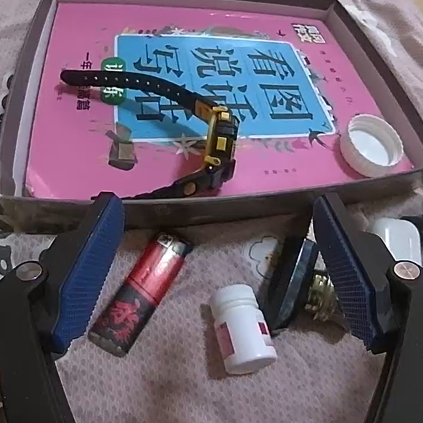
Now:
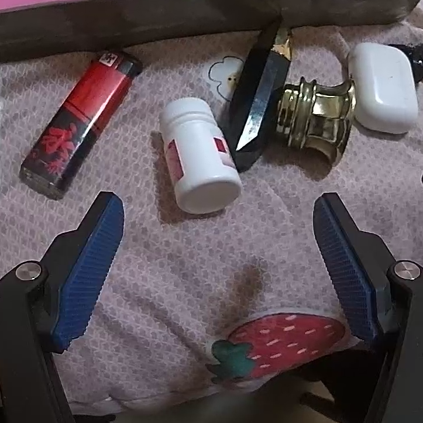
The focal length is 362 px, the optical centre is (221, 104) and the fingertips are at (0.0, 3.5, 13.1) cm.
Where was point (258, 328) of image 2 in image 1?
out of view
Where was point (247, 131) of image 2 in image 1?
[283, 310]
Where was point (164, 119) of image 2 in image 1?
[216, 302]
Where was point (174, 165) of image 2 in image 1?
[225, 343]
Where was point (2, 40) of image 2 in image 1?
[70, 217]
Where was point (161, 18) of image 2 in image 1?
[213, 211]
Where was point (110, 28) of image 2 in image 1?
[169, 217]
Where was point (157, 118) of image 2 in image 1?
[206, 294]
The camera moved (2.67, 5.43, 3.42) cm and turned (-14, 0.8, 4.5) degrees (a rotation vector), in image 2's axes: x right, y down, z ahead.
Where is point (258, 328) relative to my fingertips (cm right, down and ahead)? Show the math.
Match in image 1: out of view, so can't triangulate
Depth ≈ 14.2 cm
Right of the camera ≈ 1.7 cm
Down from the camera ≈ 10.2 cm
Offset = (right, down, depth) − fingertips = (1.7, 10.2, 14.2) − (0.0, 3.5, 13.1) = (1.7, 6.7, 1.1) cm
Between the fingers? no
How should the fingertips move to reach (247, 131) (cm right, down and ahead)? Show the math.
Match in image 1: (283, 310)
Lens distortion: too large to triangulate
Depth ≈ 16.4 cm
Right of the camera = (x − centre x) × depth ÷ focal length = (247 − 221) × 16.4 ÷ 362 = 1.2 cm
Down from the camera = (y − centre y) × depth ÷ focal length = (131 − 104) × 16.4 ÷ 362 = 1.2 cm
Offset = (right, down, depth) − fingertips = (1.2, 1.2, 16.4) − (0.0, 3.5, 13.1) = (1.2, -2.3, 3.3) cm
Between the fingers? no
